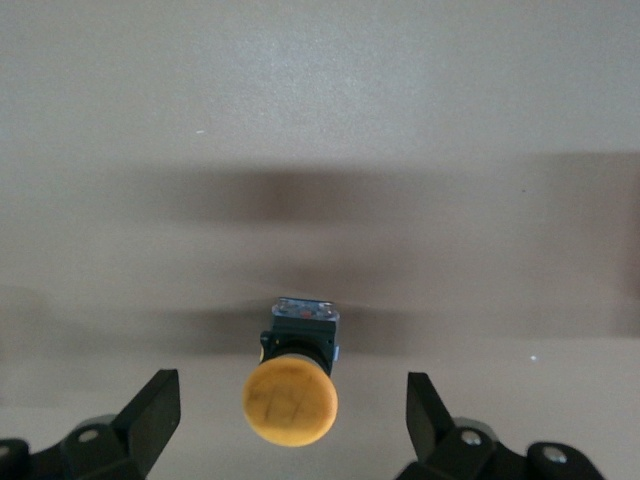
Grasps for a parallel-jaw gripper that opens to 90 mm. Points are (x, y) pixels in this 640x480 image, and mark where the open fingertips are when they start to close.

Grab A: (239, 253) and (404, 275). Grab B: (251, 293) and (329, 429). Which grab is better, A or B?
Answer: B

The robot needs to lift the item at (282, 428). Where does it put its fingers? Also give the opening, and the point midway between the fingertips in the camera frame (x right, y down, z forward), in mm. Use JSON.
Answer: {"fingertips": [[226, 360], [357, 368]], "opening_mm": 61, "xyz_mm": [-14, 58, 180]}

